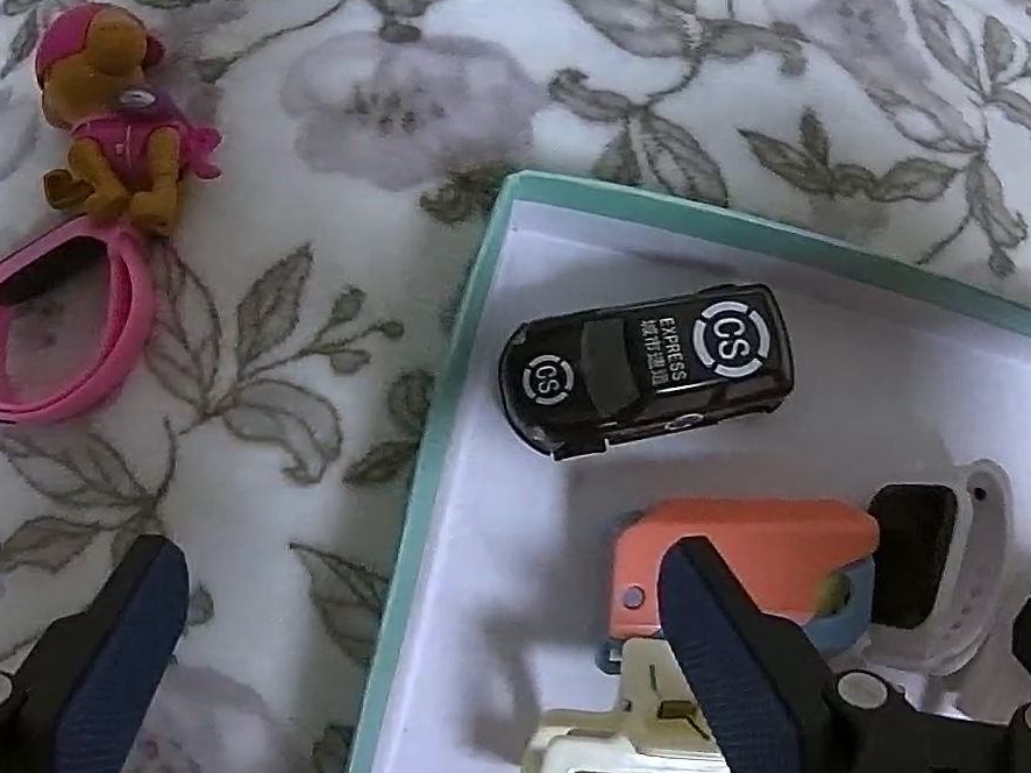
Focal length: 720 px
Operator: Point to a teal-rimmed tray, then give the depth in centimetres.
Robot: [410, 559], 15 cm
Operator: At which pixel can you see the black toy car, and how far away, in centimetres?
Robot: [642, 367], 15 cm
Operator: Point to the pink wristband, then give the depth in centimetres.
Robot: [61, 326], 19 cm
Operator: Report the depth value at the pup figurine. Give it in centimetres. Roughly is fine.
Robot: Around 19 cm.
